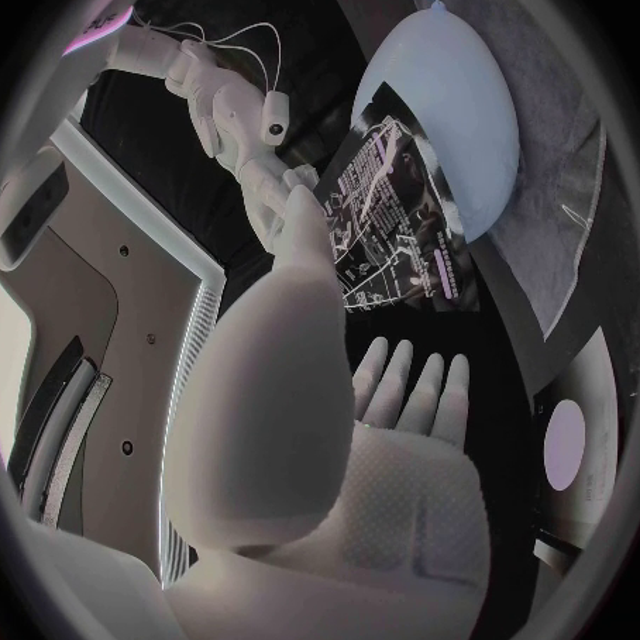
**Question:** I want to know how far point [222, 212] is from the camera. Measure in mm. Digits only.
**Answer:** 1156

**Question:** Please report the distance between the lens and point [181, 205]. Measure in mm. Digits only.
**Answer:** 1087

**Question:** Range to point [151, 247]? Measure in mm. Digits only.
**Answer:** 1014

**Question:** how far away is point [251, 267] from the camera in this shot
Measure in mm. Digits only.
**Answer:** 1299

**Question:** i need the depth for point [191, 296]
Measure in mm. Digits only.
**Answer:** 1226

